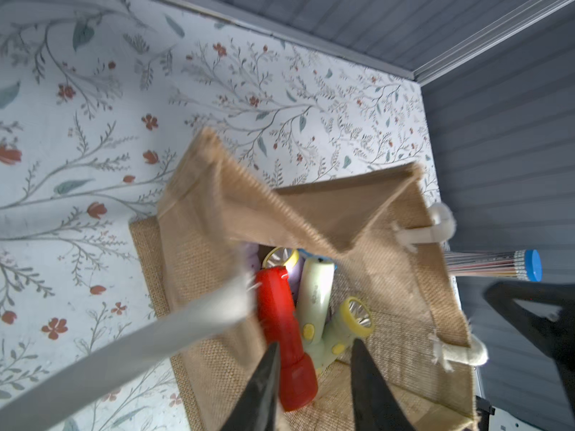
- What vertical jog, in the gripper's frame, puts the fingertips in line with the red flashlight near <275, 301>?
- down by 7.1 cm
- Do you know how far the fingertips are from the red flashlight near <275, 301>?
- 12.3 cm
